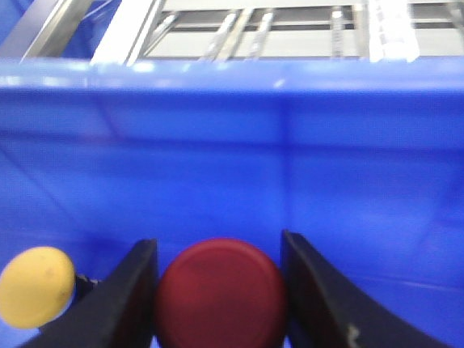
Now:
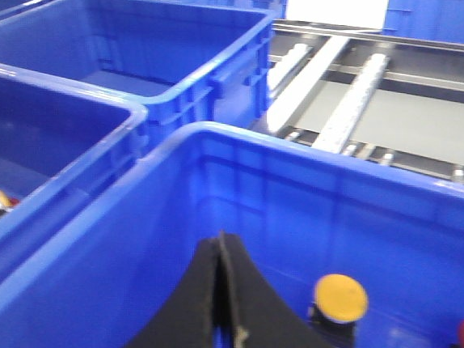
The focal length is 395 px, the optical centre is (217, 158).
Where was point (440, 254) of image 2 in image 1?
[163, 177]
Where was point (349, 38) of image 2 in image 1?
out of view
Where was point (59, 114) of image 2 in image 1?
out of view
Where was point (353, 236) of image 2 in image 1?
[56, 180]
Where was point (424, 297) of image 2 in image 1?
[190, 228]
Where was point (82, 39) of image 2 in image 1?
out of view
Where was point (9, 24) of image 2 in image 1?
out of view
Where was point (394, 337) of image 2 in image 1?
hidden
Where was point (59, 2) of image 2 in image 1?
out of view
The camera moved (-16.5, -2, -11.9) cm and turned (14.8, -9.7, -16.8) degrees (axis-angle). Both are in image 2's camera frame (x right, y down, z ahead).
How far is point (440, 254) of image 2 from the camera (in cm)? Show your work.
Match in image 1: (163, 177)
Lens distortion: small
Without the rotation = (163, 177) rotated by (-14.8, 9.7, 16.8) degrees = (210, 274)
Disparity in x = 210 - 440 = -230 px
Pixels from centre = 210 - 217 = -7 px
Depth = (focal length × move right - pixels from centre × move ahead) / disparity = (395 × (-16.5) - (-7) × (-11.9)) / (-230) = (-6517.5 - 83.3) / (-230) = -6600.8 / (-230) = 28.7 cm
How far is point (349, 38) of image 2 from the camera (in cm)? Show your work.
Match in image 1: out of view, so can't triangulate
Estimated depth ≈ 79.4 cm
